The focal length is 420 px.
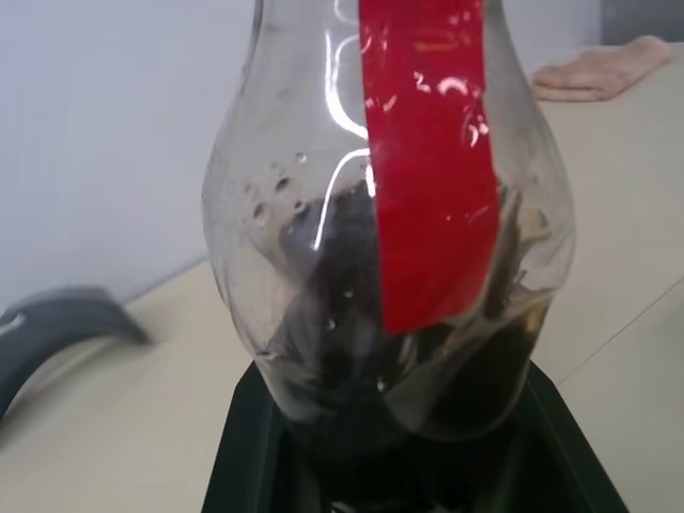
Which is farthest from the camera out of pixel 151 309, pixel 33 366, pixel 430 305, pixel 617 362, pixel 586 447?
pixel 151 309

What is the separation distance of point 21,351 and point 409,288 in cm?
39.8

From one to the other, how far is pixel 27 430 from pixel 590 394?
1.458 feet

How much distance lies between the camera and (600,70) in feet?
1.817

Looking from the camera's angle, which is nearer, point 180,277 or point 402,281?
point 402,281

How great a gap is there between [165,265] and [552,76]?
580 millimetres

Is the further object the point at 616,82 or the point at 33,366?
the point at 616,82

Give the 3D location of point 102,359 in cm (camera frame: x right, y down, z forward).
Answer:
(-24.0, 9.8, 41.4)

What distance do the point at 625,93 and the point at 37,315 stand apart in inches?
27.75

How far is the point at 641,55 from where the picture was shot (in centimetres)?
56.2

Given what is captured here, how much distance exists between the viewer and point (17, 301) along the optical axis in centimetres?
41.8

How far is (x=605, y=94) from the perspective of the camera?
535 mm

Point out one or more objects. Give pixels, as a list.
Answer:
- bottle [390, 268]

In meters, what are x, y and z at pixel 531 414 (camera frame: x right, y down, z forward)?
(0.031, 0.025, 0.068)

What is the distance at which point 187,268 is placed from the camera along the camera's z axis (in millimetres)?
508

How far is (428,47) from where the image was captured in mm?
92

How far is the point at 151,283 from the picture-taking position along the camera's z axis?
1.604 feet

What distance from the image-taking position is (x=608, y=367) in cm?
24.2
